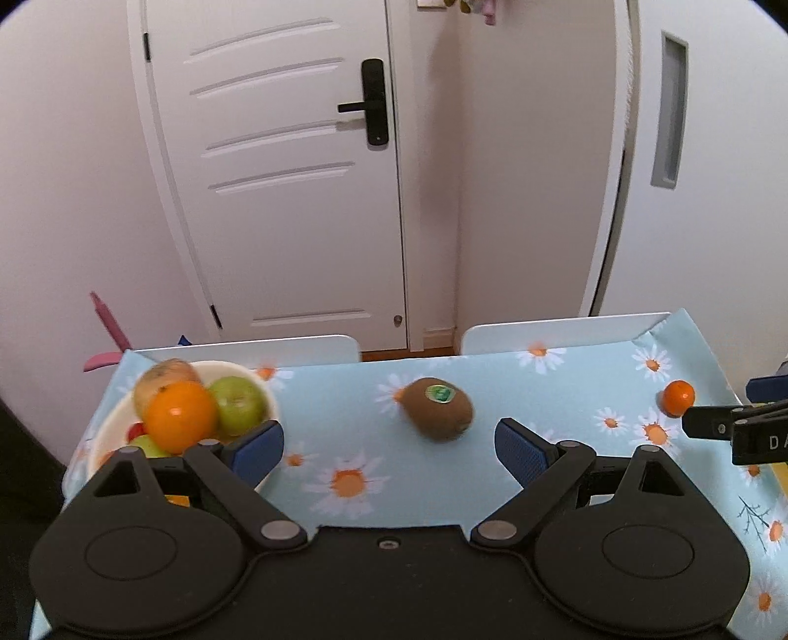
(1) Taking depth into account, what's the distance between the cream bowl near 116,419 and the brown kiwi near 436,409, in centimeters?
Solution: 31.6 centimeters.
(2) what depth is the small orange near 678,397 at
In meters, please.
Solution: 0.276 meters.
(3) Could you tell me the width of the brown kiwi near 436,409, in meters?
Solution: 0.049 meters.
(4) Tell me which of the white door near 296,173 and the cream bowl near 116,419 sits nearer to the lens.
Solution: The cream bowl.
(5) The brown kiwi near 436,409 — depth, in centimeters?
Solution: 28.7 centimeters.
